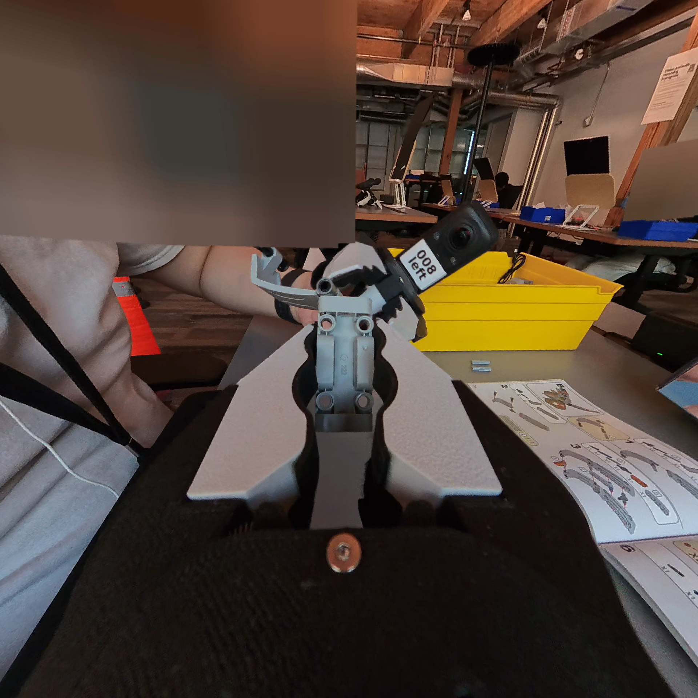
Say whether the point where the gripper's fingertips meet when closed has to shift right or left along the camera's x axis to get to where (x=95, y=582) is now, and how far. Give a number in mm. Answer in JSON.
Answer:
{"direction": "left", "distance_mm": 42}

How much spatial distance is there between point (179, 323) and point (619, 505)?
2381 mm

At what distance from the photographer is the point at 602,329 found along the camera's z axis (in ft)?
1.681

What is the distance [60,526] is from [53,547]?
1.1 centimetres

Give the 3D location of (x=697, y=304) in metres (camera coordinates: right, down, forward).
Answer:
(3.593, -0.455, 3.020)

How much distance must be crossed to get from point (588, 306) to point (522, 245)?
10.084ft

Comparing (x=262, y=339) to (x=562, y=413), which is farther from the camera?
(x=262, y=339)

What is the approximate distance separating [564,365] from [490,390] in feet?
0.472

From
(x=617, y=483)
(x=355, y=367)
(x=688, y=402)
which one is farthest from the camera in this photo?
(x=688, y=402)

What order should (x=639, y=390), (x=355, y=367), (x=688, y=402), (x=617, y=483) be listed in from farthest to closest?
(x=639, y=390)
(x=688, y=402)
(x=617, y=483)
(x=355, y=367)

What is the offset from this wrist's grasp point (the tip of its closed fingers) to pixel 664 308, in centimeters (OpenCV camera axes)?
(306.5, -38.1, 269.5)

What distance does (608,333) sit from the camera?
0.486 metres

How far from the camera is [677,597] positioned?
0.160m

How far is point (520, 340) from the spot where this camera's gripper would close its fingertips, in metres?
0.357

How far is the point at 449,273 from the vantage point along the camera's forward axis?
0.266 metres

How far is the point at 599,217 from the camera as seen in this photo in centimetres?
204.9

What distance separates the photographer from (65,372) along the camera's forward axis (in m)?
0.210

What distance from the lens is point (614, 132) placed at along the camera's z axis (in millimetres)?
4674

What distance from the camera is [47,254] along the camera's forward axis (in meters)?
0.213

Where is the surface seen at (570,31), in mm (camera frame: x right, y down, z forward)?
(2655, -3795, 3504)

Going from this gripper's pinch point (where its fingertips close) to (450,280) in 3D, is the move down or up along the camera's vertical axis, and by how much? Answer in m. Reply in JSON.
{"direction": "up", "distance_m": 0.117}

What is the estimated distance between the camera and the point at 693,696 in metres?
0.134

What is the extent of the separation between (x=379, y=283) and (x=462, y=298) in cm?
16.7

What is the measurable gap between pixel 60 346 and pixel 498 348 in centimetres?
46.3

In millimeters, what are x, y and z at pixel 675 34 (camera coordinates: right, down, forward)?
(4264, -4107, 3823)

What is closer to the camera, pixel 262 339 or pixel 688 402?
pixel 688 402

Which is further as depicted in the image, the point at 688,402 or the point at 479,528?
the point at 688,402
